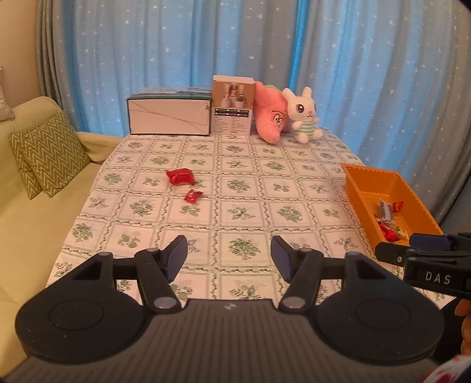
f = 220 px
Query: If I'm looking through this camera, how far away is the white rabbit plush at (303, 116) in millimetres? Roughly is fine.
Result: 676 mm
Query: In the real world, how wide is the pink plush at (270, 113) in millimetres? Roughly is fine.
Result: 116 mm
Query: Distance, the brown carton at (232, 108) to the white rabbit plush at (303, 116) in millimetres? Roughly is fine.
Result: 234 mm
